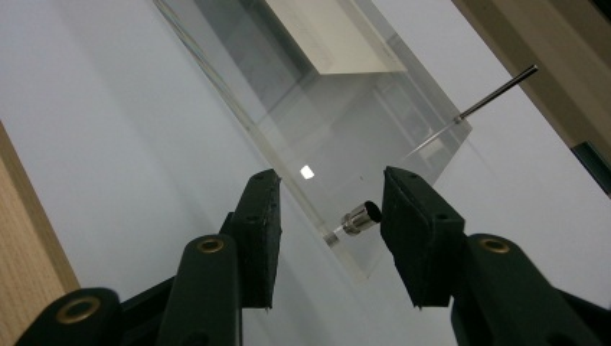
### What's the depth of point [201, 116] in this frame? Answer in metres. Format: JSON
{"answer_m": 0.167}

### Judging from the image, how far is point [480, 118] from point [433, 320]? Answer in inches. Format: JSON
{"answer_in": 8.3}

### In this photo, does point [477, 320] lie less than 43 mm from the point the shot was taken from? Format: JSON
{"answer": false}

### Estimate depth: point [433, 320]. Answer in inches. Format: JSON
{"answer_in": 7.1}

